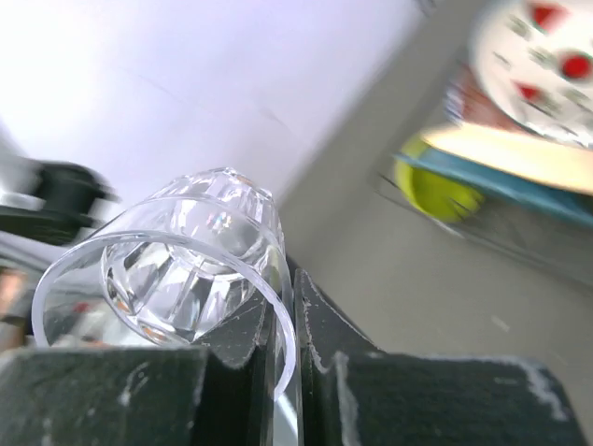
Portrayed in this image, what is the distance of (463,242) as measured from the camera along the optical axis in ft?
1.583

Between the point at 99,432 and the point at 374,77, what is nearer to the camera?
the point at 99,432

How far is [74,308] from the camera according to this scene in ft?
0.423

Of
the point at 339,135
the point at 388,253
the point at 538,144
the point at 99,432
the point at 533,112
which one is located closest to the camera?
the point at 99,432

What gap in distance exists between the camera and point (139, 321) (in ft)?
0.493

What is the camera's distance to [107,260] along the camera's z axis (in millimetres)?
137

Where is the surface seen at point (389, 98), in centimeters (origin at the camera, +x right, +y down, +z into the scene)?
(19.1, -25.3, 74.6)

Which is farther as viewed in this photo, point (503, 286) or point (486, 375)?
point (503, 286)

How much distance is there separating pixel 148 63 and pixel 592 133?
716 millimetres

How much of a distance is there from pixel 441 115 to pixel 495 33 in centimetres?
22.6

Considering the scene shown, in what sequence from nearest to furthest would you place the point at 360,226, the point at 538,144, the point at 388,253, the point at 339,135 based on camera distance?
the point at 538,144 < the point at 388,253 < the point at 360,226 < the point at 339,135

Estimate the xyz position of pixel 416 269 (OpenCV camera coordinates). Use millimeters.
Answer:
(168, 66, 512)

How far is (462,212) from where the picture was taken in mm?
471

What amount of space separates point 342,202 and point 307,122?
1.007 feet

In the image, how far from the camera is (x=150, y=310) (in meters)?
0.153

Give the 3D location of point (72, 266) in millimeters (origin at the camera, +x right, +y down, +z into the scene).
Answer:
(-74, 15, 120)

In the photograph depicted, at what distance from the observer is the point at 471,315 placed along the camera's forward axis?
0.431 meters

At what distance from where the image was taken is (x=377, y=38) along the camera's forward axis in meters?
0.900

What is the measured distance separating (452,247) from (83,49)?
70.0 centimetres

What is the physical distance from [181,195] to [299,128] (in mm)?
791

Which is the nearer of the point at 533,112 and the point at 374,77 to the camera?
the point at 533,112

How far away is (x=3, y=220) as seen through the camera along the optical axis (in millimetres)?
417

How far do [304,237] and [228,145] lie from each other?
29.7 cm
